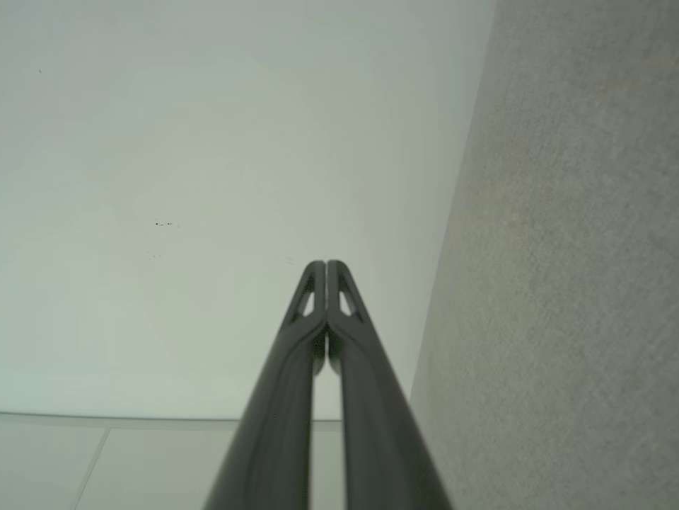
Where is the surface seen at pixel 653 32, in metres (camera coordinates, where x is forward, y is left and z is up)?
(0.145, -0.136, 0.095)

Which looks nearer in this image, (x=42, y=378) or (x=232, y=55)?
(x=232, y=55)

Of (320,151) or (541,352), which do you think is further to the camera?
(320,151)

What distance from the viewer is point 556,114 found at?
0.677 feet

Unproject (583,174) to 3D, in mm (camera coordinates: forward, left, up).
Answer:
(187, -130, 43)

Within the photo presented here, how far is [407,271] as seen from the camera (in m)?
0.651

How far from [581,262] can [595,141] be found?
6.3cm

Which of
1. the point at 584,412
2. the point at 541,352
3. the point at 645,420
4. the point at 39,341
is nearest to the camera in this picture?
the point at 645,420

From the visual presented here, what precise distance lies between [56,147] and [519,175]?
0.656m

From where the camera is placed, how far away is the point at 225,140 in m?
0.537

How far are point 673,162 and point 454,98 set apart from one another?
16.89 inches

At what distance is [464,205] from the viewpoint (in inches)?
13.90

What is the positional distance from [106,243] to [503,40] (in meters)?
0.663

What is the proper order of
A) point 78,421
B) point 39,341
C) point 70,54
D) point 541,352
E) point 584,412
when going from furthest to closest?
point 78,421, point 39,341, point 70,54, point 541,352, point 584,412

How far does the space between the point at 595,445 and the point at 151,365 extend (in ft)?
2.654

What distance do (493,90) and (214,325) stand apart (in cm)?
63.9

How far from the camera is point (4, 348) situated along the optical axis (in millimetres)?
698

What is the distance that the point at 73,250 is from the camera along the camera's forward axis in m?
0.603

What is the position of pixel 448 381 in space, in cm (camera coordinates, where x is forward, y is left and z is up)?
(40.3, -12.5, -14.6)

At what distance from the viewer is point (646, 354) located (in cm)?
15.4

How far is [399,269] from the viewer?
0.649 m

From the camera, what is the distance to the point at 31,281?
62.5 centimetres

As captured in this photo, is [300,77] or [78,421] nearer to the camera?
[300,77]
